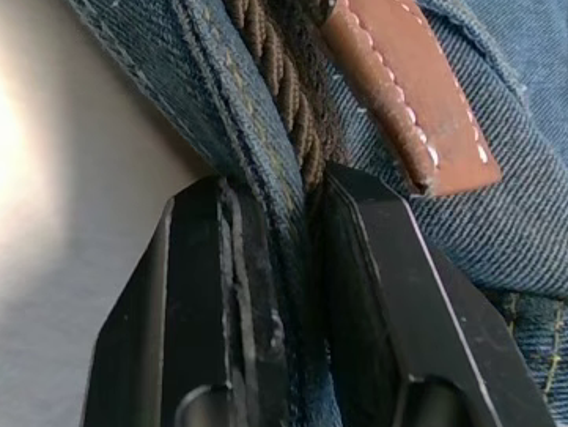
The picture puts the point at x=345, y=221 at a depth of 3.1 in.
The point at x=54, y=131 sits 3.9 in from the camera.
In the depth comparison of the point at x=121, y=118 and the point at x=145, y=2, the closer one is the point at x=145, y=2.
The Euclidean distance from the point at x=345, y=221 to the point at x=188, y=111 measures 1.1 in.
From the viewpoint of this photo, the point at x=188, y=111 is 3.4 in away.
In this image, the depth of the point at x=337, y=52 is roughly 3.4 in.
